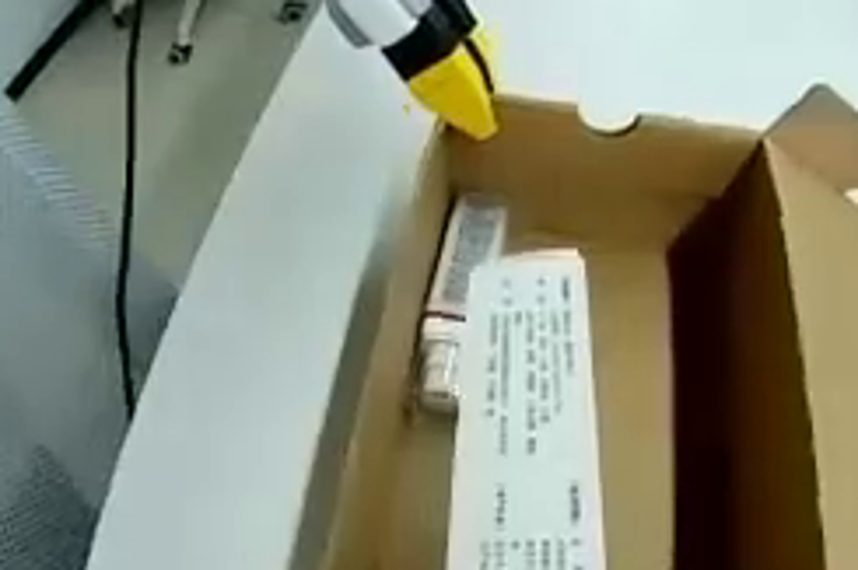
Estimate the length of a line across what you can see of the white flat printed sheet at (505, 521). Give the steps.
Actual span ≈ 2.7 cm
Edges: (450, 521), (600, 521)
Apparent span = 600 - 450 = 150 px
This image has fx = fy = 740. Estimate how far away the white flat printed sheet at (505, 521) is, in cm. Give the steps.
Depth = focal length × actual span / apparent span = 740 × 2.7 / 150 = 13.3 cm
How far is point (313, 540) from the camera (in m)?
0.291
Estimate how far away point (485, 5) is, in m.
0.546
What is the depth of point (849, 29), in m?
0.595
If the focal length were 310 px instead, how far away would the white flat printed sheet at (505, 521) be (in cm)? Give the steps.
Depth = focal length × actual span / apparent span = 310 × 2.7 / 150 = 5.6 cm
